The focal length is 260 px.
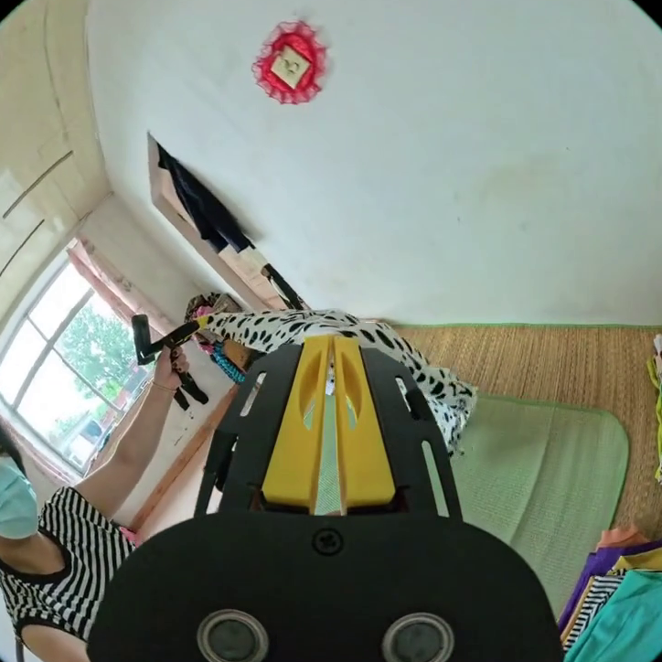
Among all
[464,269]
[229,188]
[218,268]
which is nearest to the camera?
[464,269]

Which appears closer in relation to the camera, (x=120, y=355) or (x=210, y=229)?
(x=210, y=229)

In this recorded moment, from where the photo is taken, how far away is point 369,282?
1056 mm

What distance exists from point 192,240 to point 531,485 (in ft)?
8.668

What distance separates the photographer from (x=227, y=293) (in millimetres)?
2528

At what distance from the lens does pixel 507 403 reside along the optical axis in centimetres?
58.0

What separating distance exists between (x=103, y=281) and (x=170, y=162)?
87.51 inches

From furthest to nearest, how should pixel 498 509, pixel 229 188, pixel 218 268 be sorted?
pixel 218 268 → pixel 229 188 → pixel 498 509

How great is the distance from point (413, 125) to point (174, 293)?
3.202 metres

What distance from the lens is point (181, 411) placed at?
2.934m

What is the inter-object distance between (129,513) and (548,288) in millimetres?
4669

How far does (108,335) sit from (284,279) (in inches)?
109.03

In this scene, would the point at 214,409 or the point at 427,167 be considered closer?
the point at 427,167

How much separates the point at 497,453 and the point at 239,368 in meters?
2.651

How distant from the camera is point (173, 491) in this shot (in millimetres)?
2622

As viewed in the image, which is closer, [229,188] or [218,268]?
[229,188]

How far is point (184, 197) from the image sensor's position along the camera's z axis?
3.925 feet

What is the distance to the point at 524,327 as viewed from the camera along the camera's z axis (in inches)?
27.08

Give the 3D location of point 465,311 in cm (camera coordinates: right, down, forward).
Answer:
(47.6, -7.4, 83.6)

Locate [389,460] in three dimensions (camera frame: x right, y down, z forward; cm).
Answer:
(1.6, 3.6, 6.6)

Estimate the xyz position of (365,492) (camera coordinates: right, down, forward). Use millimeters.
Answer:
(9, 41, 58)

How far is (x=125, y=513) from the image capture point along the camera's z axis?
2296mm

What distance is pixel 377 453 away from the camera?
0.068 meters
